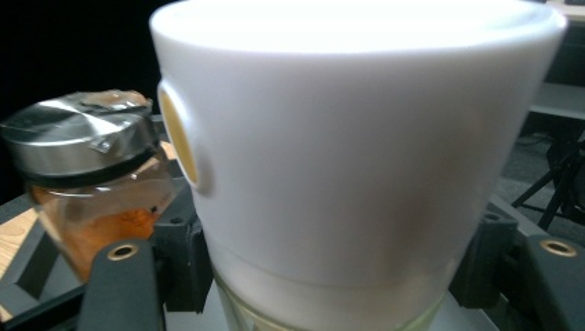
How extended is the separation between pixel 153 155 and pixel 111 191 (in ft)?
0.071

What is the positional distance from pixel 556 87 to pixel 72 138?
7.554 ft

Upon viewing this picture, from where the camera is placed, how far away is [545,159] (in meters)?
2.069

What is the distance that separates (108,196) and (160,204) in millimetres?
22

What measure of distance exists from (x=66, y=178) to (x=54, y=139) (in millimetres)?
14

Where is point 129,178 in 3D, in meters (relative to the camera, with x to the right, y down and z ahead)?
(-0.065, 0.005, 0.120)

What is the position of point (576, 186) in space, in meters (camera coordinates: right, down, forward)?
(1.188, 0.091, 1.247)

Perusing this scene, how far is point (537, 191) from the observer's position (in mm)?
1539

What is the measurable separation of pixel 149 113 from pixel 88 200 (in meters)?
0.042

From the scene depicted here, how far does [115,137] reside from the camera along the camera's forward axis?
110 mm

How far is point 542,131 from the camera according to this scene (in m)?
2.318

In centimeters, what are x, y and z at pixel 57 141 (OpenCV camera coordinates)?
(-8.2, -0.8, 10.4)

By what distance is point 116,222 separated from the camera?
126 millimetres

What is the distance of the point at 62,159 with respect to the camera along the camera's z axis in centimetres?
10.5

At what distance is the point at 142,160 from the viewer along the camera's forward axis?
12.2cm

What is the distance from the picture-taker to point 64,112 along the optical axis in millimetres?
121

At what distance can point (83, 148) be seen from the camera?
0.106 meters
